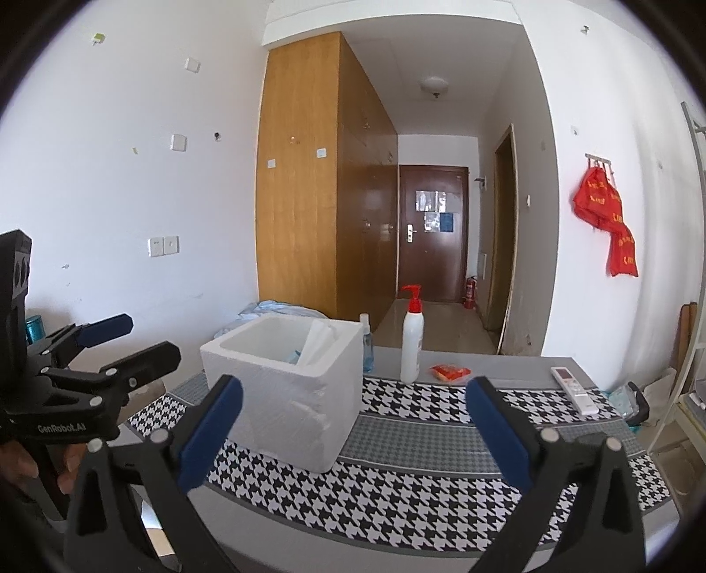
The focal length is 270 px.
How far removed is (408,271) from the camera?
12.918 ft

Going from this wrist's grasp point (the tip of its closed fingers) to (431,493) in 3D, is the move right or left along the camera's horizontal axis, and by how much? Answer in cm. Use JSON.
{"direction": "right", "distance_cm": 9.4}

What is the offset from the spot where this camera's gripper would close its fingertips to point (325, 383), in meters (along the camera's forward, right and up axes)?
(0.142, -0.030, -0.050)

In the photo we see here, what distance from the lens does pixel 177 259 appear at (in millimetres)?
1110

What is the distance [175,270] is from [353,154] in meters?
1.362

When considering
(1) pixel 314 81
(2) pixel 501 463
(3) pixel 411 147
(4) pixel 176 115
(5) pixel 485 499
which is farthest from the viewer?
(3) pixel 411 147

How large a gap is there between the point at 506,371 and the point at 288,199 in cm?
150.6

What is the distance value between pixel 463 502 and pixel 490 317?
2.800 meters

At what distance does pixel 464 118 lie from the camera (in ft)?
8.462

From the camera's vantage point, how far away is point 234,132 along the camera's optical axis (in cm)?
131.1

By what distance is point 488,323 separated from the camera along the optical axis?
2.706m

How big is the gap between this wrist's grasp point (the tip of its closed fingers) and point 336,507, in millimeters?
239

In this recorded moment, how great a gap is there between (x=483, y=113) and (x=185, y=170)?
310.4cm

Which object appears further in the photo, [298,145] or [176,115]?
[298,145]

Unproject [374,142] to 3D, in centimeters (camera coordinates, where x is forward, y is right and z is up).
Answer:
(221.1, 19.3, 147.1)

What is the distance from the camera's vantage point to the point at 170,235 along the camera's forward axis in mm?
1052

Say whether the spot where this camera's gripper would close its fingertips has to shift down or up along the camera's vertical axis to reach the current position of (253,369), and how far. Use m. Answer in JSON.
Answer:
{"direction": "down", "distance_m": 0.040}

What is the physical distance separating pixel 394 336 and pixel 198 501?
8.416 feet

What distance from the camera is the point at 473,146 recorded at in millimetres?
3198

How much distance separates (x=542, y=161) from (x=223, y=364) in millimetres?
1802

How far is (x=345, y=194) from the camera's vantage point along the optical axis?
1.631 metres

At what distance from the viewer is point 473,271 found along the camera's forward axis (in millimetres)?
3664

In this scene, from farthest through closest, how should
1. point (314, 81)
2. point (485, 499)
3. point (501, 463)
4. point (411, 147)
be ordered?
1. point (411, 147)
2. point (314, 81)
3. point (485, 499)
4. point (501, 463)

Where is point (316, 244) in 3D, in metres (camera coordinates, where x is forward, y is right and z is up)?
(1.595, -0.226, 0.331)

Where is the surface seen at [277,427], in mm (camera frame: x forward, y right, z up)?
(293, -93, -155)

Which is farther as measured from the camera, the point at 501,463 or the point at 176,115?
the point at 176,115

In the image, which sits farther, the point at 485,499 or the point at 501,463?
the point at 485,499
